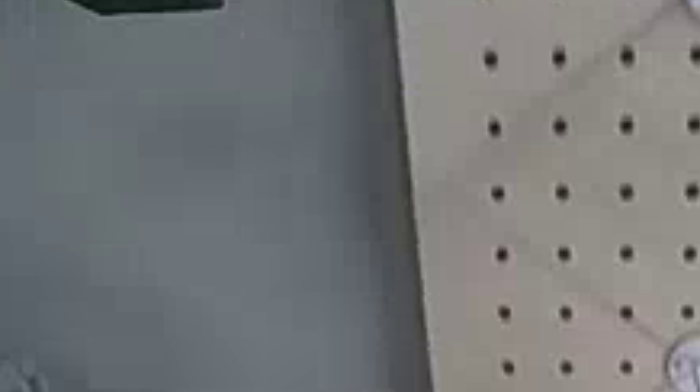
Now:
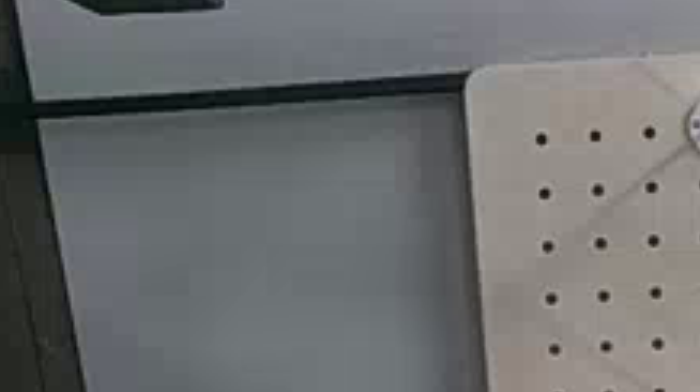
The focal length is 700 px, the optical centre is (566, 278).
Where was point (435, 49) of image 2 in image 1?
out of view
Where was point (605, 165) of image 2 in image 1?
[569, 24]
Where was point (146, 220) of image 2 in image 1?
[7, 75]
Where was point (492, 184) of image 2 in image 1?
[424, 45]
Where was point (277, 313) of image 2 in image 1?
[178, 196]
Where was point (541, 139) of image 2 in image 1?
out of view
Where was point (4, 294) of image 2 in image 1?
out of view
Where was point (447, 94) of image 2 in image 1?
out of view
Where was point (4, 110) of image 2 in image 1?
out of view
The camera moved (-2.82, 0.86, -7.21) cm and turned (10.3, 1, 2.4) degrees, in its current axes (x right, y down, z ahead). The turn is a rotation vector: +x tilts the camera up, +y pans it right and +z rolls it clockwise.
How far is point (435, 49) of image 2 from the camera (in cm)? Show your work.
In image 1: out of view, so can't triangulate
Depth by eye ≈ 39.1 cm
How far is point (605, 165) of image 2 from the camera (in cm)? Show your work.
In image 1: (569, 24)
Lens distortion: small
Corrected for the turn = (569, 24) rotated by (-10.3, -1, -2.4) degrees = (549, 159)
Disparity in x = 549 - 605 = -56 px
Pixels from centre = 549 - 566 = -17 px
Depth = (focal length * move right - pixels from centre * move ahead) / disparity = (700 * (-2.82) - (-17) * (-7.21)) / (-56) = (-1974 - 122.57) / (-56) = -2096.57 / (-56) = 37.4 cm
